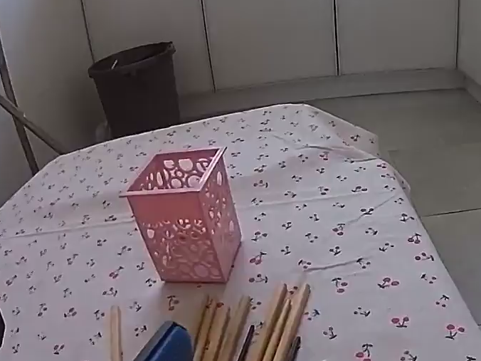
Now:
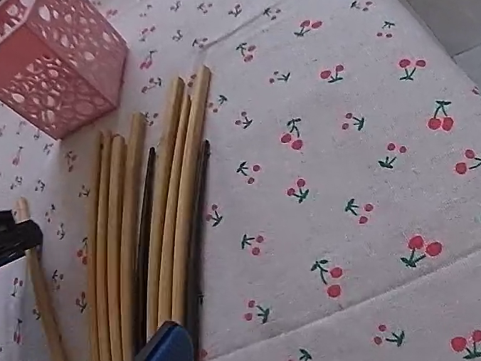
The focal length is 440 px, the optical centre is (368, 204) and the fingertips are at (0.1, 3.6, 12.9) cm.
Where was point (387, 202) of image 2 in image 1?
out of view
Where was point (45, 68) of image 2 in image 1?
[189, 228]
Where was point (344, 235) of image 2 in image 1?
out of view
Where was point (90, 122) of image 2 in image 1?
[199, 282]
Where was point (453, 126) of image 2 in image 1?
out of view
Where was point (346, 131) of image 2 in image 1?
out of view
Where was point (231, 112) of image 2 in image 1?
[322, 324]
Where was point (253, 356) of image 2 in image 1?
out of view
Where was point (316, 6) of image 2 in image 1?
[397, 269]
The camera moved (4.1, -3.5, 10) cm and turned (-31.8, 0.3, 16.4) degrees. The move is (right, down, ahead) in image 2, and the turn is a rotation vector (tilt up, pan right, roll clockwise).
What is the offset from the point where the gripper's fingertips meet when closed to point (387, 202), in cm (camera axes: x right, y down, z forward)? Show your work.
In image 1: out of view, so can't triangulate
Estimated depth ~ 19.8 cm
Right of the camera = (x - centre x) * depth / focal length = (387 - 368) * 19.8 / 440 = 0.9 cm
Down from the camera = (y - centre y) * depth / focal length = (202 - 204) * 19.8 / 440 = -0.1 cm
From the fingertips = (right, down, depth) - fingertips = (0.9, -0.1, 19.8) - (0.1, 3.6, 12.9) = (0.8, -3.7, 6.9) cm
Would closing now pinch that exact spot? no
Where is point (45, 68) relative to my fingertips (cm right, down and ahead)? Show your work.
In image 1: (189, 228)
Lens distortion: too large to triangulate
Estimated depth ~ 21.1 cm
Right of the camera ~ -20.4 cm
Down from the camera ~ -8.5 cm
From the fingertips = (right, down, depth) - fingertips = (-20.4, -8.5, 21.1) - (0.1, 3.6, 12.9) = (-20.5, -12.1, 8.2) cm
Would closing now pinch that exact spot? no
